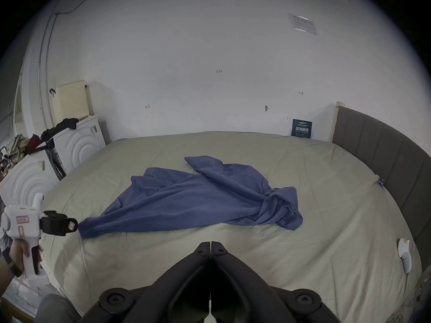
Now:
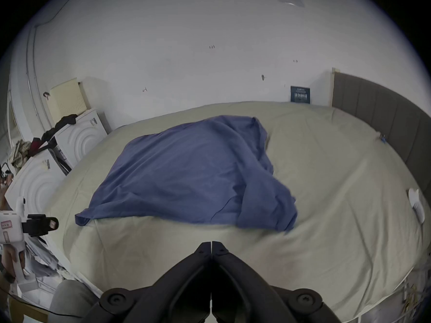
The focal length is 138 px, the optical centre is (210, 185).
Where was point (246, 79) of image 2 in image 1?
[249, 109]
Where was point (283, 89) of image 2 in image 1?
[285, 121]
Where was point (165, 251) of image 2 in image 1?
hidden
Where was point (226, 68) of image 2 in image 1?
[231, 95]
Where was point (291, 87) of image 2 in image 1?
[294, 120]
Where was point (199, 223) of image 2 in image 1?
hidden
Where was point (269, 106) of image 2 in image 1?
[268, 140]
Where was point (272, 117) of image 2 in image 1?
[270, 157]
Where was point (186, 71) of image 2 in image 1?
[190, 94]
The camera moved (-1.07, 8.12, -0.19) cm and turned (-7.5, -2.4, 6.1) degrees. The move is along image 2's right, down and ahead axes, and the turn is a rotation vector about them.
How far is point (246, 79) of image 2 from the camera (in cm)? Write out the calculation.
In image 1: (249, 109)
Lens distortion: too large to triangulate
Estimated depth ≈ 80.5 cm
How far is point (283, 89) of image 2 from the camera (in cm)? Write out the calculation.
In image 1: (285, 121)
Lens distortion: too large to triangulate
Estimated depth ≈ 79.2 cm
